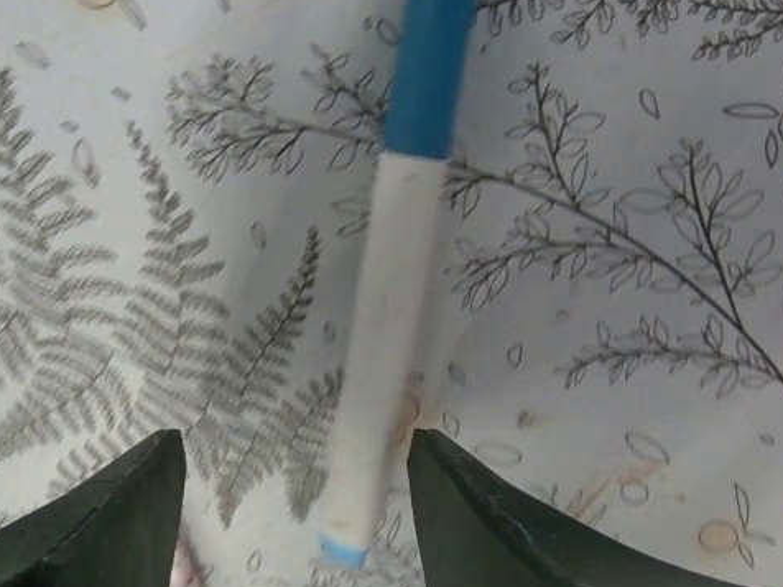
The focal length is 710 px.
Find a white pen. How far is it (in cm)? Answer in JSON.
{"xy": [440, 10], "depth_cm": 12.2}
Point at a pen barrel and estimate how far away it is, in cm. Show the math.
Position in the image: (397, 265)
Edges: (349, 349), (410, 360)
Apparent size = sqrt((410 - 349)^2 + (360 - 349)^2) = 62 px
True size ≈ 1.3 cm
Distance = focal length * true size / apparent size = 710 * 1.3 / 62 = 14.9 cm
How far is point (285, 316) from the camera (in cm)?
15.5
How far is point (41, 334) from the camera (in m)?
0.165
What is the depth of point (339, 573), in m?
0.179
